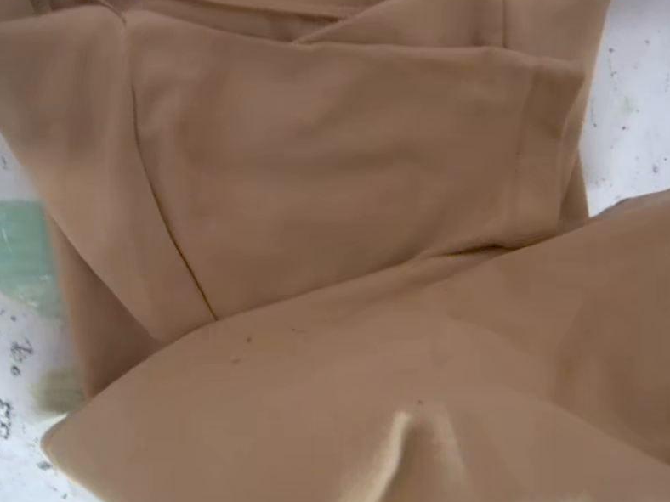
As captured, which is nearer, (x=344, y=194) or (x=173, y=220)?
(x=173, y=220)

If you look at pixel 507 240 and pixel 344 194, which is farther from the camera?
pixel 507 240

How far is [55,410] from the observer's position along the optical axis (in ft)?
0.612

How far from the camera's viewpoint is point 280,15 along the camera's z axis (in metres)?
0.198

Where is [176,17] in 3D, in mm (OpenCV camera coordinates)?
(-50, -68, 182)

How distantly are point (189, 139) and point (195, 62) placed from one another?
0.89 inches

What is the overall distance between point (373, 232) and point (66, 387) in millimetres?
119

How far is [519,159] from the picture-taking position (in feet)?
0.791

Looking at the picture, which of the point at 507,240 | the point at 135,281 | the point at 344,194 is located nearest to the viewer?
the point at 135,281

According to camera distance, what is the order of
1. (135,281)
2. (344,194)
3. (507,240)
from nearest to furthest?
(135,281) < (344,194) < (507,240)

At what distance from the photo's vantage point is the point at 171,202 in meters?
0.185

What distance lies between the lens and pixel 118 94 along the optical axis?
0.553 ft

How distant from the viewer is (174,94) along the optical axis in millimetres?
181

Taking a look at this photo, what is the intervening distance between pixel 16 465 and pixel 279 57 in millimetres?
154

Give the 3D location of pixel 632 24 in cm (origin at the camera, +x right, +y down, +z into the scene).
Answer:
(13.9, -9.9, 27.9)

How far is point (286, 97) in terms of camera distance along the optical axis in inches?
7.81

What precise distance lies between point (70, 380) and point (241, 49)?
0.117 metres

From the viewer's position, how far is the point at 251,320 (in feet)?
0.635

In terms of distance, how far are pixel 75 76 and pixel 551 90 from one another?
0.178 metres

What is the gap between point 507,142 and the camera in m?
0.238

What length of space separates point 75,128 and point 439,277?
0.133 meters

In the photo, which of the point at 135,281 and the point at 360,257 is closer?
the point at 135,281

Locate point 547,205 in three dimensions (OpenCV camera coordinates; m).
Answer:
(0.089, -0.018, 0.246)
